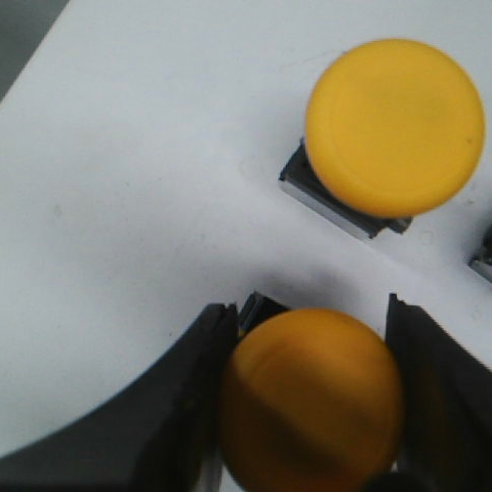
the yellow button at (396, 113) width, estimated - 4 cm
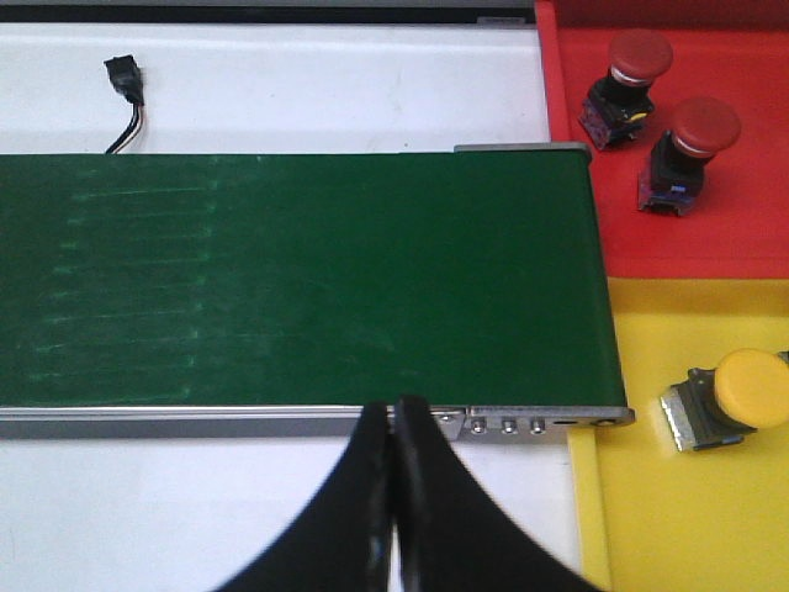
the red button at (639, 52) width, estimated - 4 cm
